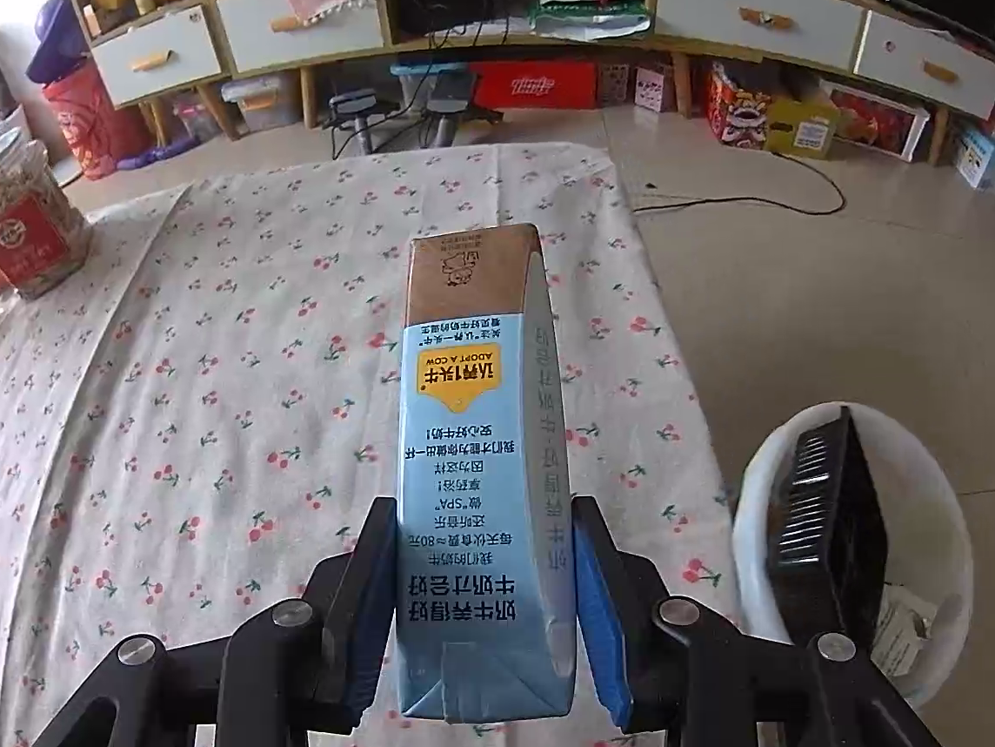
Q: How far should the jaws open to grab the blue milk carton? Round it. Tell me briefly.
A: Best guess: 3 cm.
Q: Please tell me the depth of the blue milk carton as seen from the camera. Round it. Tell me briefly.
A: Depth: 11 cm.
